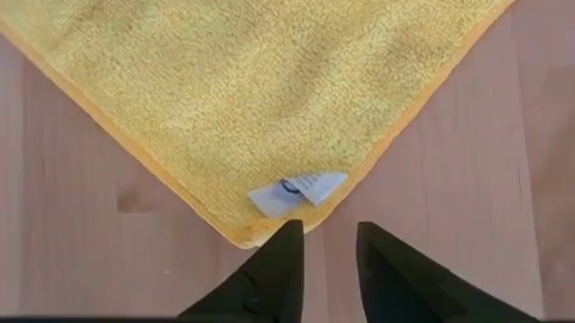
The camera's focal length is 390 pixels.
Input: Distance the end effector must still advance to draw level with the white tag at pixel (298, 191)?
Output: 65mm.
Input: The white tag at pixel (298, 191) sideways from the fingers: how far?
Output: 10mm left.
